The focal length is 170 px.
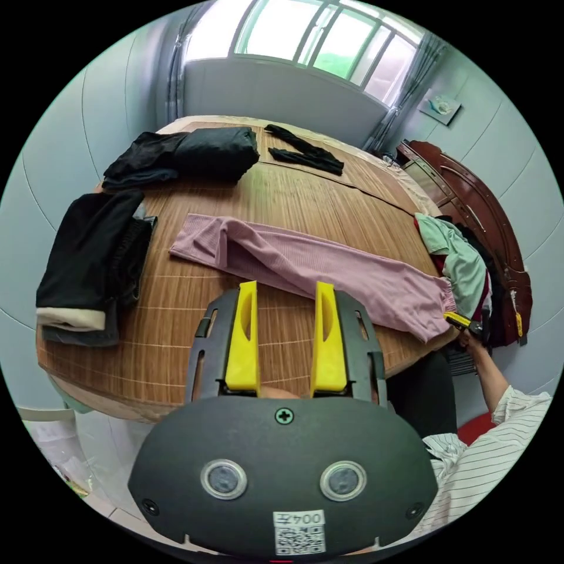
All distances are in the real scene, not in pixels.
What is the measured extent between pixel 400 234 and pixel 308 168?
0.538 meters

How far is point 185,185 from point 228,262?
35.4 cm

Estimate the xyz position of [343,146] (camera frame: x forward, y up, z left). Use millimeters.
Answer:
(1109, 1269, -534)

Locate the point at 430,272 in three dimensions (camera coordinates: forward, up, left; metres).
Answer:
(0.621, 0.075, -0.717)

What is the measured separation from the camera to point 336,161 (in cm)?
72.9

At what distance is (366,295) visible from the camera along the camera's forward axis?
0.397 m

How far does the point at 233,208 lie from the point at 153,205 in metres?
0.253

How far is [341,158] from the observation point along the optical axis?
889 millimetres

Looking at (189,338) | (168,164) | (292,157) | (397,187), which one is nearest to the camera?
(189,338)

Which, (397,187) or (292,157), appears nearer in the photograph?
(292,157)

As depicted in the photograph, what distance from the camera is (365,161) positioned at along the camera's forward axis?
3.577 ft

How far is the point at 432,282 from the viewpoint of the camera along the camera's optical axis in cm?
53.2

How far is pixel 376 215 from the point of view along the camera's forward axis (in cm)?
65.0

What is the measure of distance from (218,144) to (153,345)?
577mm

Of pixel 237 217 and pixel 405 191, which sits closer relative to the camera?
pixel 237 217

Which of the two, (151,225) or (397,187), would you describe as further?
(397,187)

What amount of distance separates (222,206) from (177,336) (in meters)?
0.358

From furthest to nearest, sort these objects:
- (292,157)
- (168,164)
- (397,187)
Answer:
(397,187)
(292,157)
(168,164)

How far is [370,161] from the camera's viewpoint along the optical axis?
1.155 m

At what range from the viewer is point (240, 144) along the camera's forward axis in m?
0.396

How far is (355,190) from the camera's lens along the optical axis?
69.8cm

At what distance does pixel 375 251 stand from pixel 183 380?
0.648 m

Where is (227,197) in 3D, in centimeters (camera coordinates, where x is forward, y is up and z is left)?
(43.9, 27.2, 17.0)
